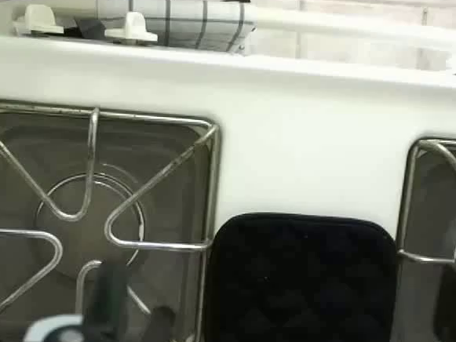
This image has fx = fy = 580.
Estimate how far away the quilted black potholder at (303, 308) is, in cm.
52.4
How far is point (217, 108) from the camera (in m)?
0.50
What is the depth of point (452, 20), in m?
1.41
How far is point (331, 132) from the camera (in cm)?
50.6
